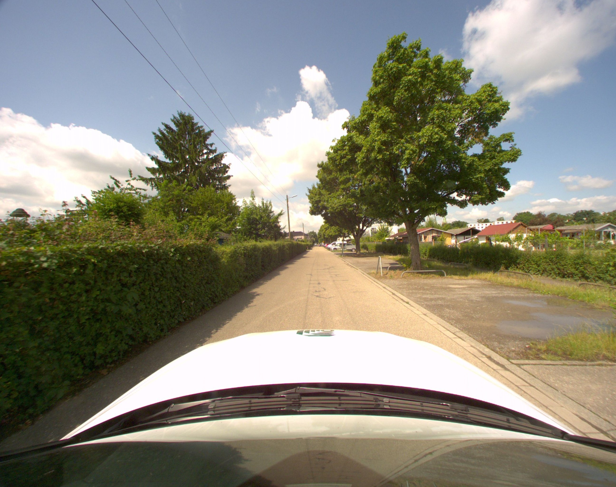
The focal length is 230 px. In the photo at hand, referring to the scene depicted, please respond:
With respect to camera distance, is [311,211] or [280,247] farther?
[311,211]

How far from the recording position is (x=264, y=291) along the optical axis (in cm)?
733

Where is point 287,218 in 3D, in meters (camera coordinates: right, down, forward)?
(-3.09, -2.98, 29.01)

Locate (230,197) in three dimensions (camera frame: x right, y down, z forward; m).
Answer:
(-8.17, -4.40, 22.94)

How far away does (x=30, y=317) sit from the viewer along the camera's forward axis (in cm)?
224

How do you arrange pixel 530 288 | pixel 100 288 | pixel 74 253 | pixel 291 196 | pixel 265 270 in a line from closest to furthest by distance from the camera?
1. pixel 74 253
2. pixel 100 288
3. pixel 530 288
4. pixel 265 270
5. pixel 291 196

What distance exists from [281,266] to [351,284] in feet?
25.2

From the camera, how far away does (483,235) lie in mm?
30572

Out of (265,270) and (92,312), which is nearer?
(92,312)

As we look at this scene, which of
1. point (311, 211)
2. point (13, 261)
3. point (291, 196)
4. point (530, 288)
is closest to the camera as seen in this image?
point (13, 261)

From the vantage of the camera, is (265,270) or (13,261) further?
(265,270)

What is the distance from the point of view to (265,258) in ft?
40.9

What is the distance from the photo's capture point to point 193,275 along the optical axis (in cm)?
484

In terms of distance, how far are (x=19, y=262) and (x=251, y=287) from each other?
6.24 m

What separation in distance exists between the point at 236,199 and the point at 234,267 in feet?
59.2

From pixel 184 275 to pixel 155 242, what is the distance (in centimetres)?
92

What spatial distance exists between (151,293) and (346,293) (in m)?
4.91

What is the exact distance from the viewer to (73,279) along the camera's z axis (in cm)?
253

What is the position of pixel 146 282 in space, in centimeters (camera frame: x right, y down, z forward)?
(-268, 64, 373)

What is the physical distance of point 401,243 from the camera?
2672 cm

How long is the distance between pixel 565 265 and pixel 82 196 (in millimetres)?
26712

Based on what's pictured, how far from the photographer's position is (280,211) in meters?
22.1

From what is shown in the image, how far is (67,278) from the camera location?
2473 mm
